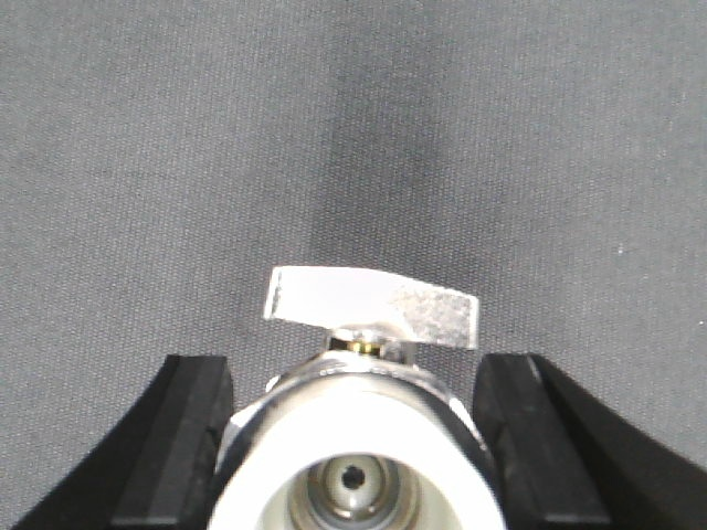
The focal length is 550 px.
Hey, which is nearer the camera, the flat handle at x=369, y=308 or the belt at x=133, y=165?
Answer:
The flat handle.
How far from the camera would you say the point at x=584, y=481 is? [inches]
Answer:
3 in.
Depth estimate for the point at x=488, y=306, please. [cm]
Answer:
26 cm.
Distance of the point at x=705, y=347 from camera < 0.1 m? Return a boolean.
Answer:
False
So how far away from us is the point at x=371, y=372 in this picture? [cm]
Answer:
10 cm.
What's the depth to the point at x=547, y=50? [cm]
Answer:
28 cm.
